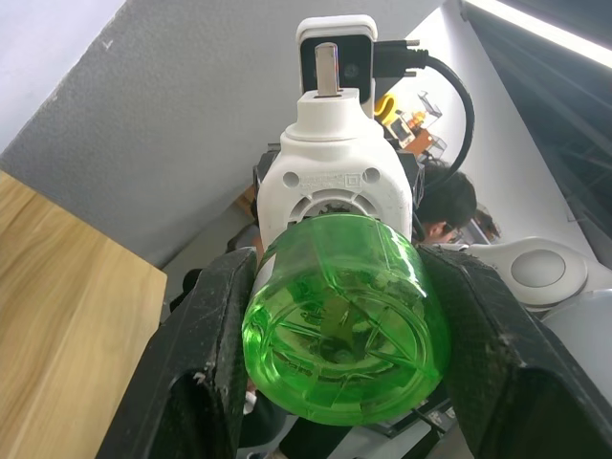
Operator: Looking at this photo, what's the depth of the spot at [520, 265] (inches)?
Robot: The camera sees the spot at [520, 265] at a depth of 11.2 in.
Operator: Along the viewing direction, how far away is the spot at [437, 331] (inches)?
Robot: The range from the camera to the spot at [437, 331] is 3.0 in.
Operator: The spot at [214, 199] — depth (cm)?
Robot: The distance from the camera to the spot at [214, 199] is 98.3 cm.
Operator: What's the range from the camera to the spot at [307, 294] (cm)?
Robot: The spot at [307, 294] lies at roughly 7.7 cm from the camera.
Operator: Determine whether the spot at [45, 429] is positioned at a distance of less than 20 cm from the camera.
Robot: no
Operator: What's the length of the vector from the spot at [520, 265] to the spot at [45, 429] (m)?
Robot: Straight-line distance, the spot at [520, 265] to the spot at [45, 429]: 0.396 m.
